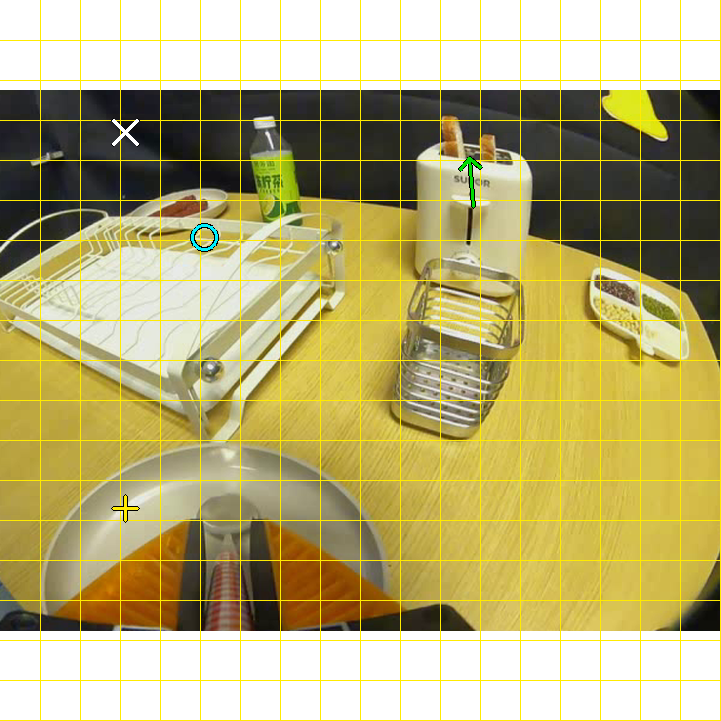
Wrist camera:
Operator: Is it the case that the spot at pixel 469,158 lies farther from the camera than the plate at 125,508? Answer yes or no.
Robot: Yes
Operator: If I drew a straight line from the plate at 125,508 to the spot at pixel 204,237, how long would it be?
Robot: Around 496 mm, point to point.
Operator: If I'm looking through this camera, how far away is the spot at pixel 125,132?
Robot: 725 mm from the camera.
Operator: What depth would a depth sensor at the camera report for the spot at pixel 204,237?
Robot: Roughly 547 mm from the viewpoint.
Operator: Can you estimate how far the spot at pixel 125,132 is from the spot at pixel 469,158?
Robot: roughly 899 mm
